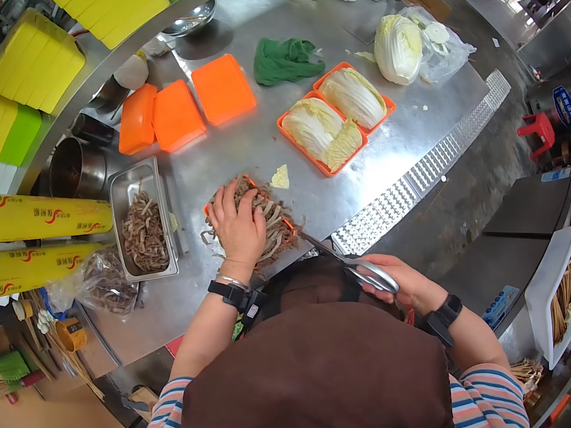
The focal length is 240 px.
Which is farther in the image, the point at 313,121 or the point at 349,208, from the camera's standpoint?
the point at 349,208

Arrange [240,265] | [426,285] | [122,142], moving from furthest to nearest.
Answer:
[122,142] → [240,265] → [426,285]

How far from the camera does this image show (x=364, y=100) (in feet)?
1.45

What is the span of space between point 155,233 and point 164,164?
17.6cm

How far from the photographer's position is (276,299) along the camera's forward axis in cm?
40.9

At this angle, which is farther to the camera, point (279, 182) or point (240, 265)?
point (279, 182)

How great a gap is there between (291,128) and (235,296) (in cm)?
34.4

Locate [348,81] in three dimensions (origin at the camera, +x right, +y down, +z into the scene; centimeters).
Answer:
(13.5, -27.5, 43.2)

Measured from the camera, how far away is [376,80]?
49.8cm

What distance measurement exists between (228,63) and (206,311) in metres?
0.51

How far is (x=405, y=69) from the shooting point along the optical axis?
408 mm

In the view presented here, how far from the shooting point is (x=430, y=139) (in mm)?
487

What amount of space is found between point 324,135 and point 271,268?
0.958ft

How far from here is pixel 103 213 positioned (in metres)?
0.48

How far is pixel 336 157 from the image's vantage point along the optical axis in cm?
45.4

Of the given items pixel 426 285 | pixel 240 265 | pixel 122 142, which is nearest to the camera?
pixel 426 285

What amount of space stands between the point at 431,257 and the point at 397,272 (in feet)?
3.87

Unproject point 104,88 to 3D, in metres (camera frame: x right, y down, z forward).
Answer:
(-0.508, -0.352, 0.457)

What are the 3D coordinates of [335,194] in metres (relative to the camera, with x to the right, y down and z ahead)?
(0.107, -0.042, 0.498)

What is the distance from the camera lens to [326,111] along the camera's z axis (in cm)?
44.4

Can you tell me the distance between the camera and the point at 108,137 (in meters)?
0.52

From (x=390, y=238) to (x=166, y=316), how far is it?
1178mm
